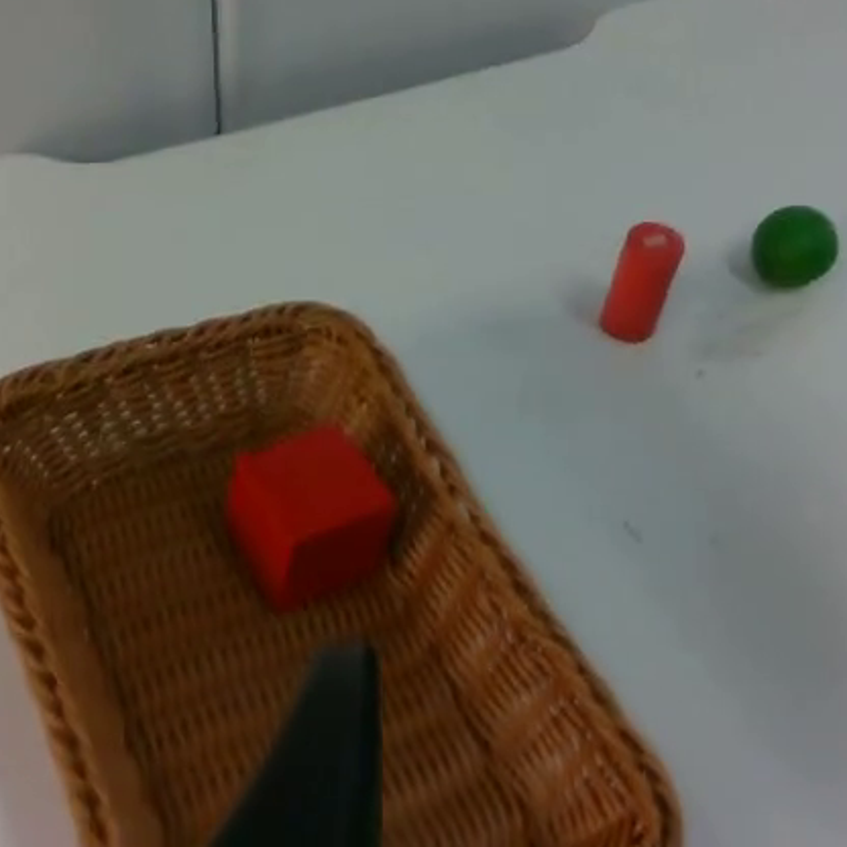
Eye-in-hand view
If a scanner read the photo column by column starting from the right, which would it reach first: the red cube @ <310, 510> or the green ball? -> The green ball.
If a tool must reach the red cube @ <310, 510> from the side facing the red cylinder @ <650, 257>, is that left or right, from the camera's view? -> Right.
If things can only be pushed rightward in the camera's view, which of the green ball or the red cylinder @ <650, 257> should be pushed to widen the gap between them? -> The green ball.
